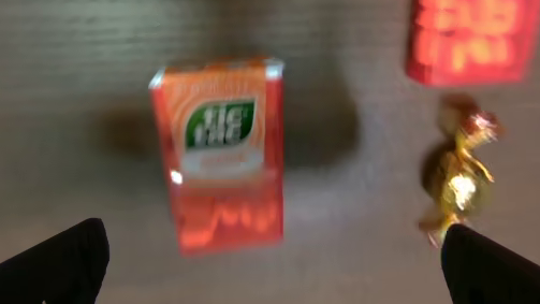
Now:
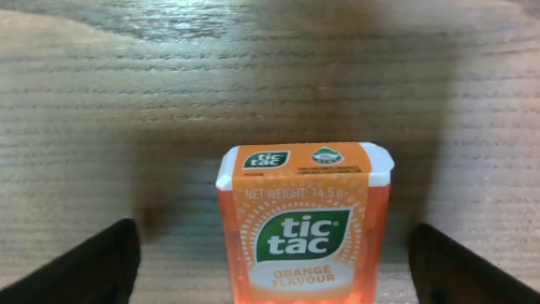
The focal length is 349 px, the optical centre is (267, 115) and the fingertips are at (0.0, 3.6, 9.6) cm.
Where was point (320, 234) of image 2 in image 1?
[234, 122]
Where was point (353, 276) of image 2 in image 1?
[263, 158]
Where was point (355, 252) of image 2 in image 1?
[263, 137]
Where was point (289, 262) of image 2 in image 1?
[212, 150]
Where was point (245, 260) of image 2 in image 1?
[176, 149]
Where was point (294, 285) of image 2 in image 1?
[217, 168]
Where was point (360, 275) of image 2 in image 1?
[268, 156]
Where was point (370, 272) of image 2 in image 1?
[277, 152]
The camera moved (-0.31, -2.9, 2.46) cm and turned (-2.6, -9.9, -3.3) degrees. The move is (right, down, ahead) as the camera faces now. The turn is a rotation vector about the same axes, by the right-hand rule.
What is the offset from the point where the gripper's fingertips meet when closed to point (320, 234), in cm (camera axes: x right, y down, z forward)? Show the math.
Same point in image 1: (234, 122)
Lens distortion: small
With the camera's turn undone = (234, 122) rotated by (2.6, 9.9, 3.3) degrees = (295, 106)
Parallax in y = 106 − 234 = -128 px
Pixels from centre = 106 − 115 = -9 px
Depth = (focal length × move down − pixels from centre × move ahead) / parallax = (349 × (-2.9) − (-9) × 2.46) / (-128) = (-1012.1 − (-22.14)) / (-128) = -989.96 / (-128) = 7.7 cm
Right of the camera = (x − centre x) × depth / focal length = (320 − 267) × 7.7 / 349 = 1.2 cm
Down from the camera = (y − centre y) × depth / focal length = (234 − 115) × 7.7 / 349 = 2.6 cm
From the fingertips = (right, down, depth) − fingertips = (1.2, 2.6, 7.7) − (0.0, 3.6, 9.6) = (1.2, -1.0, -1.9) cm
Would closing now pinch that exact spot? maybe
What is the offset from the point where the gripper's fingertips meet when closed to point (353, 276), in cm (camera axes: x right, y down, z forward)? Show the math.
Same point in image 1: (263, 158)
Lens distortion: small
With the camera's turn undone = (263, 158) rotated by (2.6, 9.9, 3.3) degrees = (322, 144)
Parallax in y = 144 − 276 = -132 px
Pixels from centre = 144 − 115 = 29 px
Depth = (focal length × move down − pixels from centre × move ahead) / parallax = (349 × (-2.9) − 29 × 2.46) / (-132) = (-1012.1 − 71.34) / (-132) = -1083.44 / (-132) = 8.2 cm
Right of the camera = (x − centre x) × depth / focal length = (353 − 267) × 8.2 / 349 = 2.0 cm
Down from the camera = (y − centre y) × depth / focal length = (276 − 115) × 8.2 / 349 = 3.8 cm
From the fingertips = (right, down, depth) − fingertips = (2.0, 3.8, 8.2) − (0.0, 3.6, 9.6) = (2.0, 0.2, -1.4) cm
Would closing now pinch that exact spot? maybe
